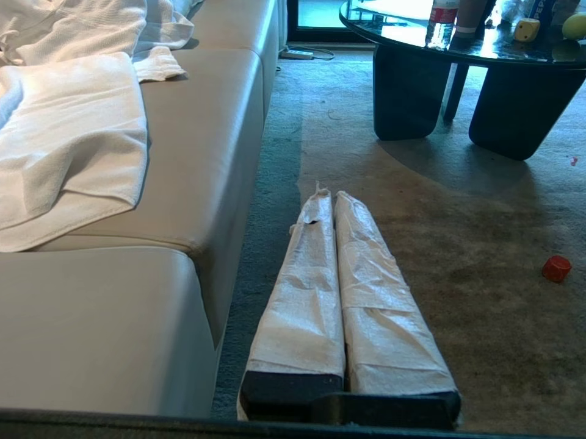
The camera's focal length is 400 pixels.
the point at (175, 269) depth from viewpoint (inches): 17.5
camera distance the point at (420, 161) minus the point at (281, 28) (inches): -32.5
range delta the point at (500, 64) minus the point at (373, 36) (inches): -6.4
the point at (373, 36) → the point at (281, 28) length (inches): 50.4
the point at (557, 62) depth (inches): 38.2
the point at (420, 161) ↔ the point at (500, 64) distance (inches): 19.1
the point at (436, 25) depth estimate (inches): 39.5
